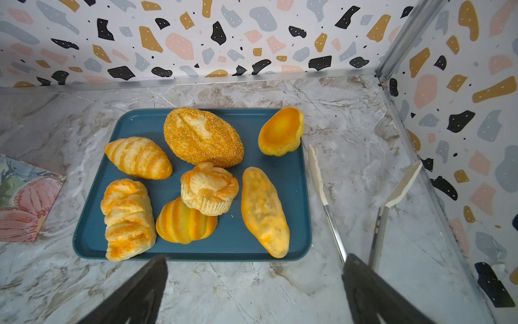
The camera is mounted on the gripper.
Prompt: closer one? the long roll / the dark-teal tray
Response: the long roll

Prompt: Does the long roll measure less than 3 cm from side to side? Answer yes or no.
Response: no

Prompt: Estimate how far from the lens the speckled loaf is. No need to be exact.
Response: about 31 cm

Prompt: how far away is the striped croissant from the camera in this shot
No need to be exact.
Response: about 30 cm

